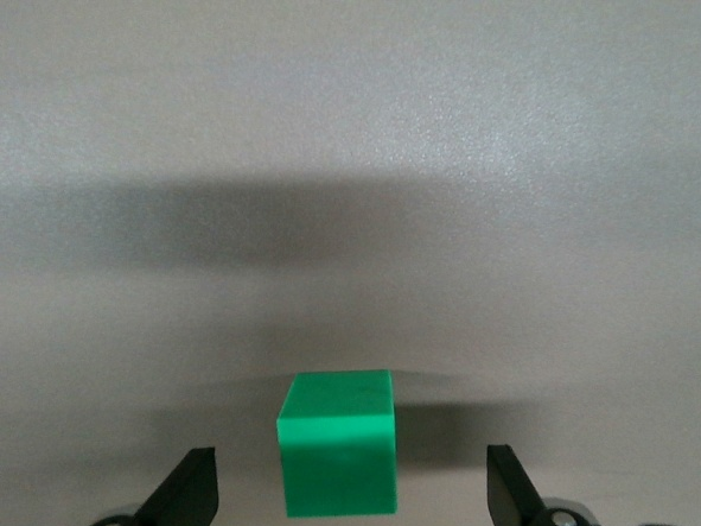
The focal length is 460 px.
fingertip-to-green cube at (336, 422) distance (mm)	39
